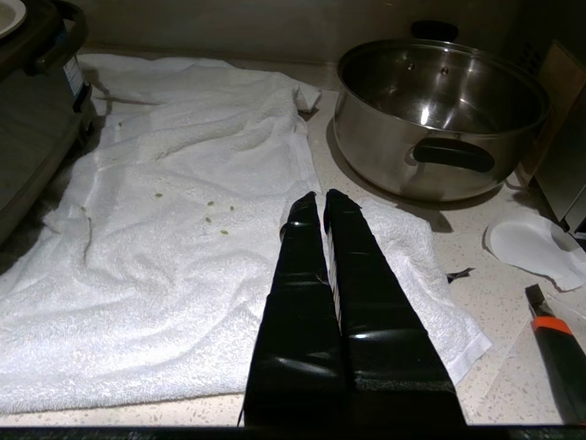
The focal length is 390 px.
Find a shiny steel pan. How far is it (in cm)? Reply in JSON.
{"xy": [440, 115], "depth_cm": 57.6}
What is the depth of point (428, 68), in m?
0.577
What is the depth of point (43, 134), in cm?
40.7
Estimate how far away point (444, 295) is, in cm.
33.8
